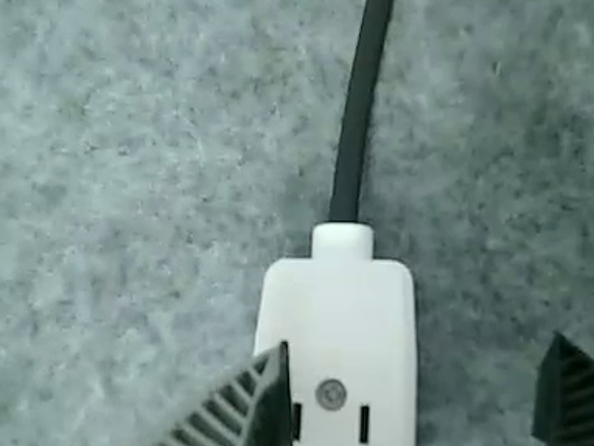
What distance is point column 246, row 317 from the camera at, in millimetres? around 147 mm
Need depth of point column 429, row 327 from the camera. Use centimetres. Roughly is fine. around 14 cm
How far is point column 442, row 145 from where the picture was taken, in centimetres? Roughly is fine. around 14 cm
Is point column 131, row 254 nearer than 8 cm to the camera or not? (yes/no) no
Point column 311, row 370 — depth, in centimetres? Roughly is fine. around 12 cm
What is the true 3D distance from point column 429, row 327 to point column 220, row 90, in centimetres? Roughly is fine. around 7 cm
